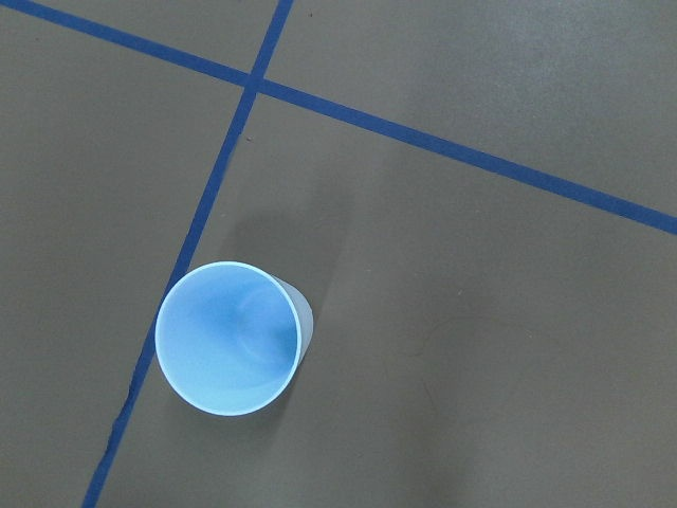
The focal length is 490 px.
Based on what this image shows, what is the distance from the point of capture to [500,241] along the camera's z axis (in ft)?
1.020

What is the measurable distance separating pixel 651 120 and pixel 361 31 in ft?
0.632

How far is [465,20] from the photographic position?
320mm

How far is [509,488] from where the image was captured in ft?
0.996

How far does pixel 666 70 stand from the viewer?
0.300 m

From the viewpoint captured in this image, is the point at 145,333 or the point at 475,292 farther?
the point at 145,333

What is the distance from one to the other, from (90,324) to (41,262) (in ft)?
0.196

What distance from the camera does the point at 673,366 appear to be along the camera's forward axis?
29.3 cm

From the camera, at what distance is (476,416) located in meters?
0.309

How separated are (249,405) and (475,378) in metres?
0.145

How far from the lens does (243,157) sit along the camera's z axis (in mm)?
339

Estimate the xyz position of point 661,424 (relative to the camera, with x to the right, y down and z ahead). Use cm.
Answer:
(19.5, 10.4, 29.3)

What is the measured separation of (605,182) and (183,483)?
341mm

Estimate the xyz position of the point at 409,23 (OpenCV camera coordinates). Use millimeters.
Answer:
(47, -152, 325)

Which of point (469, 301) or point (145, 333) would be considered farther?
point (145, 333)

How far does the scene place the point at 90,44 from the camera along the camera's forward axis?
0.360 m

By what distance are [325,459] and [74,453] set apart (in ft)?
0.597

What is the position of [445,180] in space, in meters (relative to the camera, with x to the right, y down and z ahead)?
(0.070, -0.047, 0.318)

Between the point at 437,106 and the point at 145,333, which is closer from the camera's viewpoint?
the point at 437,106

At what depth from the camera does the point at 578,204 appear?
0.305 metres

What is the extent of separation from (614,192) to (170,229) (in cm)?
29.3
